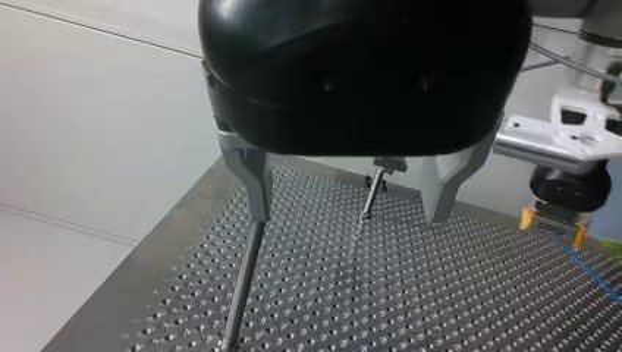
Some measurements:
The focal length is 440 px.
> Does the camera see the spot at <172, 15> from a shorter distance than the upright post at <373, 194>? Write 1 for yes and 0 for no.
0
